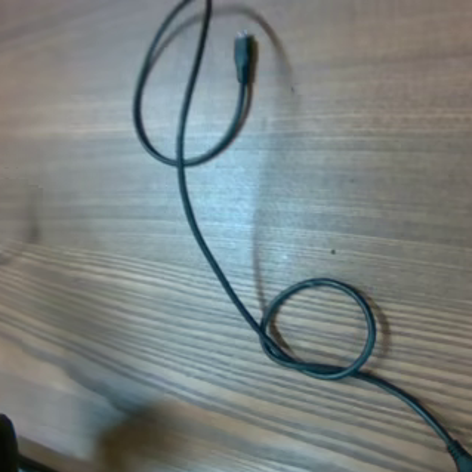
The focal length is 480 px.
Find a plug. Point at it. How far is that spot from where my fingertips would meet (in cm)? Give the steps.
Where the fingertips would meet: pixel (253, 441), depth: about 9.5 cm
Plug: pixel (244, 46), depth: about 40.9 cm
Forward = object depth - fingertip depth = 40.9 - 9.5 = 31.4 cm
Right of the fingertips: about -0.8 cm
Down from the fingertips: about -22.2 cm
Straight-line distance = sqrt(forward^2 + right^2 + down^2) = sqrt(31.4^2 + (-0.8)^2 + (-22.2)^2) = 38.5 cm
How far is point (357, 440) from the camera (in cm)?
35.4
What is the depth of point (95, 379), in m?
0.479
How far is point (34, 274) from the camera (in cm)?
53.1
